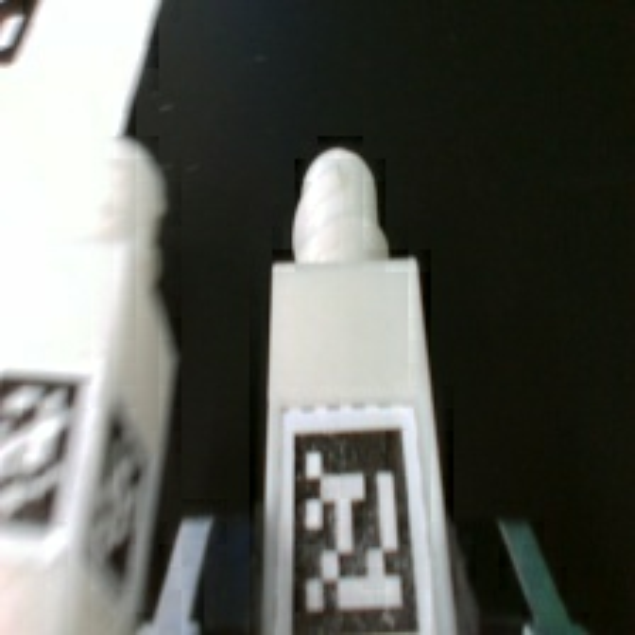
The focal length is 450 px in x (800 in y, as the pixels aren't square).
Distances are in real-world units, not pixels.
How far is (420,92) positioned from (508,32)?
4.1 cm

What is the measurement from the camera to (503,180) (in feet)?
0.483

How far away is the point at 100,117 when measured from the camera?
0.161 metres

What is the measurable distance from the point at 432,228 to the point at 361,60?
0.173ft

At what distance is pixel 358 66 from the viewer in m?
0.169

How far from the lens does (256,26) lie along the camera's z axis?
18.0 centimetres

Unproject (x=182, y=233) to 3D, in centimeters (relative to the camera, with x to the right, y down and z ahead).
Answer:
(-4.4, -1.4, 14.3)

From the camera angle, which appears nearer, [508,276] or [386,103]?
[508,276]

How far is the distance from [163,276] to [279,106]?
0.181 feet

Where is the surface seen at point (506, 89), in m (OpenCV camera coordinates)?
(0.067, -0.045, 0.163)

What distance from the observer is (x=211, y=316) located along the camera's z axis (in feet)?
0.433

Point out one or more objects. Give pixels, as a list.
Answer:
- white leg (347, 398)

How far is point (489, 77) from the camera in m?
0.165

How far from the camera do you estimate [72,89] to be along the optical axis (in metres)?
0.167

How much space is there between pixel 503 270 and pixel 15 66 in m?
0.183

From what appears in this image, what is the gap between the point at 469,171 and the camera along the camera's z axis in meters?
0.149

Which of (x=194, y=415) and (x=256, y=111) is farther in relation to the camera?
(x=256, y=111)

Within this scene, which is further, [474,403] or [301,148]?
[301,148]
